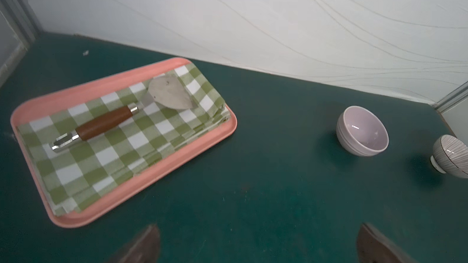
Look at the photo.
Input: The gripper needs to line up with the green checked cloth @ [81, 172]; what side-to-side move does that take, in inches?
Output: 9.7 in to the left
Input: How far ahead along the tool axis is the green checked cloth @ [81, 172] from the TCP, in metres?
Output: 0.160 m
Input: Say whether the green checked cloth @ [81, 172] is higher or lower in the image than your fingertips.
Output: higher
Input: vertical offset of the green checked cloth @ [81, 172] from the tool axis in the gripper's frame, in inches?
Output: 3.7 in down
